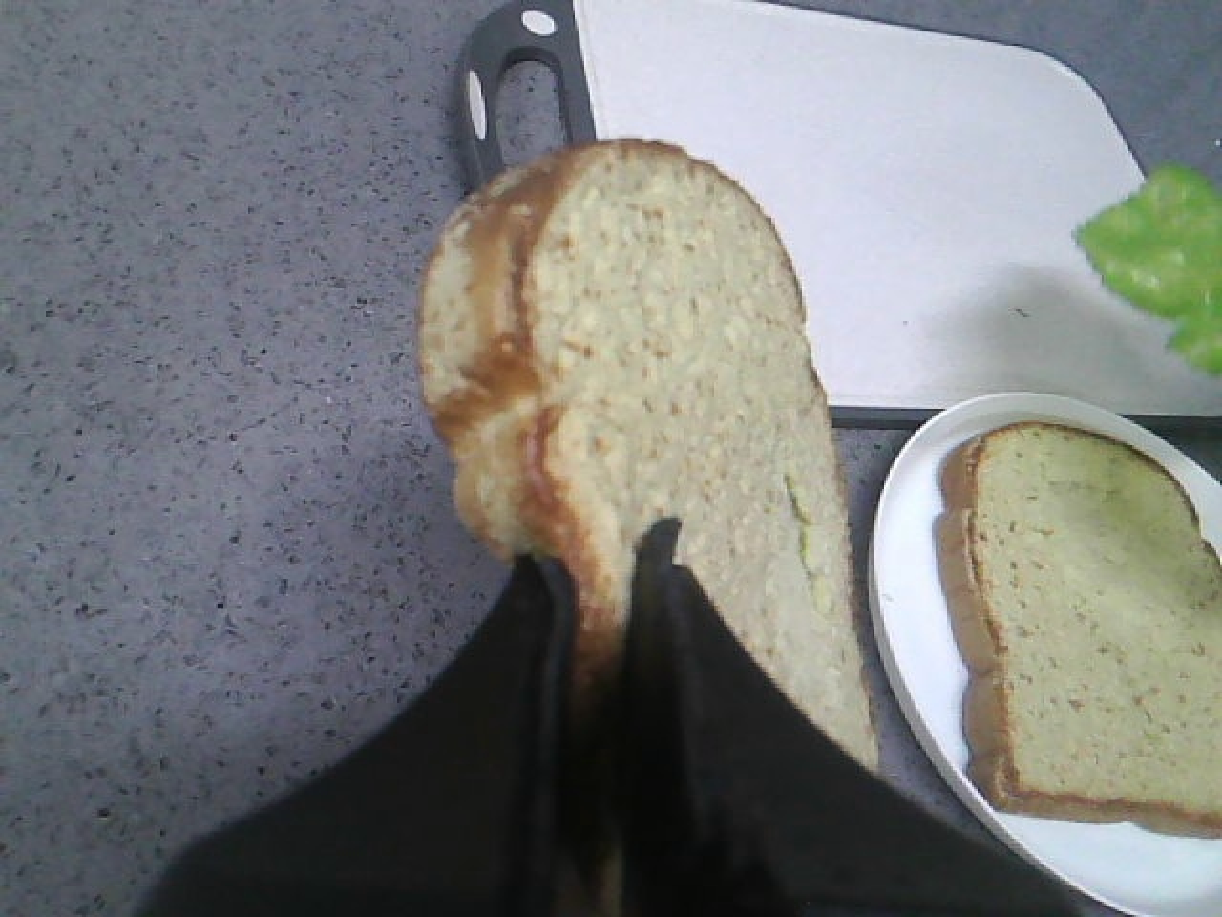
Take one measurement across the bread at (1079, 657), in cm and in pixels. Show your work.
True span ≈ 14.4 cm
Opposite edges: (1079, 430), (1079, 820)
Span in the image = 820 - 430 = 390 px
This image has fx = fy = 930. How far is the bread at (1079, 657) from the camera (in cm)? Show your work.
Distance from the camera = focal length · true span / span in the image = 930 · 14.4 / 390 = 34.3 cm
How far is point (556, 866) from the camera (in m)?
0.093
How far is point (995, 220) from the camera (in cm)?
44.5
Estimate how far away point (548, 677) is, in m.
0.092
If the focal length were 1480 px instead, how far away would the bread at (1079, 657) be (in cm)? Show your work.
Distance from the camera = focal length · true span / span in the image = 1480 · 14.4 / 390 = 54.6 cm
